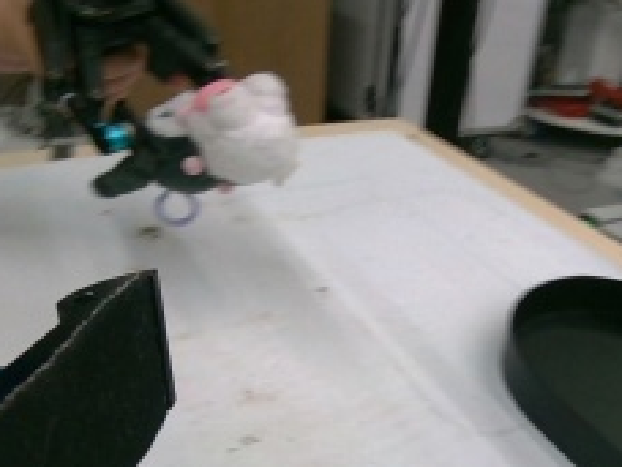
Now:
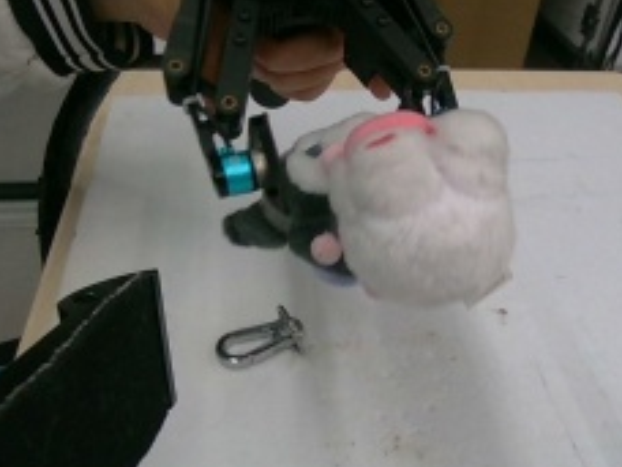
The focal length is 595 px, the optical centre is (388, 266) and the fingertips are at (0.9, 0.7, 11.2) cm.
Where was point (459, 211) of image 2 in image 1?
[270, 123]
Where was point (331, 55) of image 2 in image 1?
[132, 66]
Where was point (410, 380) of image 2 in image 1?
[251, 350]
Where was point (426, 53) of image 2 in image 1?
[208, 54]
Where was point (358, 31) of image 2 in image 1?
[160, 44]
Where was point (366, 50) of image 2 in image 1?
[167, 56]
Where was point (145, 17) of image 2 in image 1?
out of view
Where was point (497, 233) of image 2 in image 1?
[291, 131]
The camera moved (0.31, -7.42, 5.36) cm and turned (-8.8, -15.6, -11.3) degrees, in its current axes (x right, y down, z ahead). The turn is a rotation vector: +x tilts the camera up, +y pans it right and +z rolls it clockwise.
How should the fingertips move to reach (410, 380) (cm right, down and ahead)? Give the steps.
In image 1: (251, 350)
Lens distortion: small
With the camera's turn undone = (251, 350) rotated by (8.8, 15.6, 11.3) degrees = (411, 245)
Shift in y = 245 - 380 = -135 px
Pixels from centre = 245 - 266 = -21 px
Depth = (focal length × move down - pixels from centre × move ahead) / shift = (595 × (-7.42) - (-21) × 5.36) / (-135) = (-4414.9 - (-112.56)) / (-135) = -4302.34 / (-135) = 31.9 cm
Right of the camera = (x - centre x) × depth / focal length = (410 - 388) × 31.9 / 595 = 1.2 cm
Down from the camera = (y - centre y) × depth / focal length = (380 - 266) × 31.9 / 595 = 6.1 cm
Offset = (right, down, depth) - fingertips = (1.2, 6.1, 31.9) - (0.9, 0.7, 11.2) = (0.3, 5.4, 20.7) cm
Between the fingers? no
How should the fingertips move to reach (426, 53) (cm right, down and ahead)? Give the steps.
In image 1: (208, 54)
Lens distortion: small
With the camera's turn undone = (208, 54) rotated by (8.8, 15.6, 11.3) degrees = (423, -63)
Shift in y = -63 - 53 = -116 px
Pixels from centre = -63 - 266 = -329 px
Depth = (focal length × move down - pixels from centre × move ahead) / shift = (595 × (-7.42) - (-329) × 5.36) / (-116) = (-4414.9 - (-1763.44)) / (-116) = -2651.46 / (-116) = 22.9 cm
Right of the camera = (x - centre x) × depth / focal length = (426 - 388) × 22.9 / 595 = 1.5 cm
Down from the camera = (y - centre y) × depth / focal length = (53 - 266) × 22.9 / 595 = -8.2 cm
Offset = (right, down, depth) - fingertips = (1.5, -8.2, 22.9) - (0.9, 0.7, 11.2) = (0.6, -8.9, 11.7) cm
Between the fingers? no
